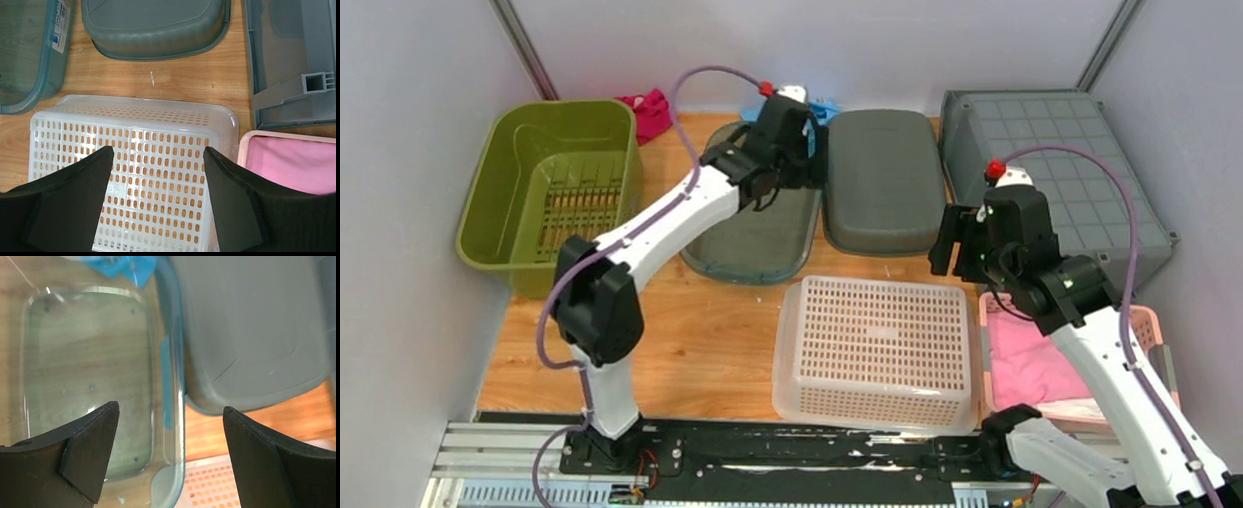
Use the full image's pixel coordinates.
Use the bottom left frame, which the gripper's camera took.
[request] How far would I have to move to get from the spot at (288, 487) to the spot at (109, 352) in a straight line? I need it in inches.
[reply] 11.8 inches
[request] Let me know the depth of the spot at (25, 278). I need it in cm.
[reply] 29.7 centimeters
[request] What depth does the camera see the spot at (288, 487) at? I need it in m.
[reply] 0.065 meters
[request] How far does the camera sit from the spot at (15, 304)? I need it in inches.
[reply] 11.6 inches
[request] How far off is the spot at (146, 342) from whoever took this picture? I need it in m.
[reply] 0.330 meters
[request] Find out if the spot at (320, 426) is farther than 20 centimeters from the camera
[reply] yes
